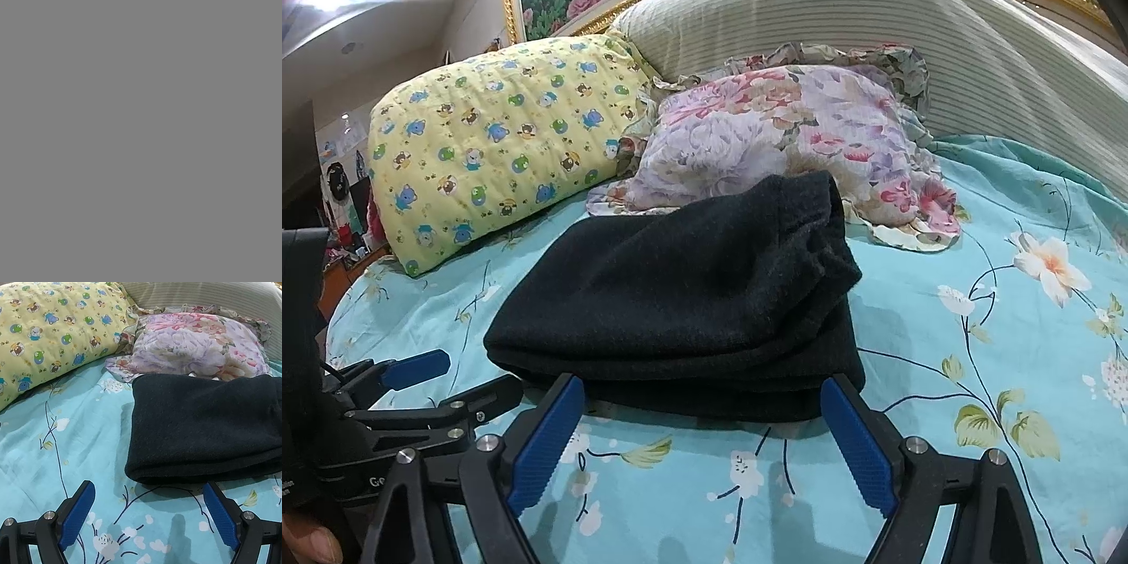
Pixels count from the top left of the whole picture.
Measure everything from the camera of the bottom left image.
Which object lies further away from the lens, the dark navy pants at pixel <211, 430> or the spot at <114, 450>? spot at <114, 450>
Work out how far the turquoise floral bed sheet at pixel <36, 446> is from the camera's viewpoint. (Unit: inches) Digits only. 7.5
Please estimate how far the turquoise floral bed sheet at pixel <36, 446> lies from the spot at <43, 485>. (Unit: inches) Digits only. 2.7
Please determine how far apart the dark navy pants at pixel <211, 430> and the floral pillow at pixel <199, 343> are. (Unit: inches) Digits only. 11.1
Estimate the distance between the camera and the spot at <77, 408>. (Unit: inches) Digits only. 10.3
Tell me the distance between the yellow bear-print pillow at pixel <36, 339> and the spot at <77, 408>. (Unit: inches) Digits only. 6.8
I'm checking: the yellow bear-print pillow at pixel <36, 339> further than 4.4 inches from the camera? Yes
Estimate depth: the floral pillow at pixel <199, 343>. (Unit: inches) Digits only. 13.1
